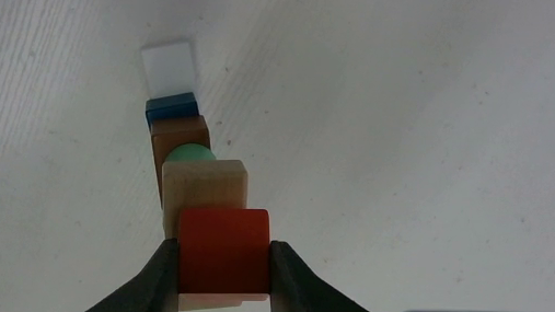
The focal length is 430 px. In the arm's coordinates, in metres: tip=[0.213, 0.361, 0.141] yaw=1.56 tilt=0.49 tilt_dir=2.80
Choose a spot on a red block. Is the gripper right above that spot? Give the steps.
Red block: pixel (222, 242)
Going straight down, the gripper lands at: (229, 238)
Offset right in the picture ≈ -0.003 m
Offset up in the picture ≈ 0.003 m
Picture right, in the arm's axes = (cos(yaw), sin(yaw)) = (cos(1.56), sin(1.56)) = (0.011, 1.000)
Picture up, in the arm's axes = (-sin(yaw), cos(yaw)) = (-1.000, 0.011)
Move = offset right * picture right + offset up * picture up = -0.003 * (0.011, 1.000) + 0.003 * (-1.000, 0.011) = (-0.003, -0.003) m
Goal = tip + move = (0.213, 0.361) + (-0.003, -0.003) = (0.210, 0.358) m
Length of the move = sqrt((-0.003)^2 + (-0.003)^2) = 0.004 m
Lined up (within 0.02 m)? 0.004 < 0.02, so yes
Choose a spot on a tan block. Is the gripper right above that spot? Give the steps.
Tan block: pixel (194, 184)
Going straight down, the gripper lands at: (229, 238)
Offset right in the picture ≈ -0.010 m
Offset up in the picture ≈ 0.014 m
Picture right, in the arm's axes = (cos(yaw), sin(yaw)) = (cos(1.56), sin(1.56)) = (0.011, 1.000)
Picture up, in the arm's axes = (-sin(yaw), cos(yaw)) = (-1.000, 0.011)
Move = offset right * picture right + offset up * picture up = -0.010 * (0.011, 1.000) + 0.014 * (-1.000, 0.011) = (-0.014, -0.010) m
Goal = tip + move = (0.213, 0.361) + (-0.014, -0.010) = (0.199, 0.351) m
Length of the move = sqrt((-0.014)^2 + (-0.010)^2) = 0.017 m
Lined up (within 0.02 m)? 0.017 < 0.02, so yes
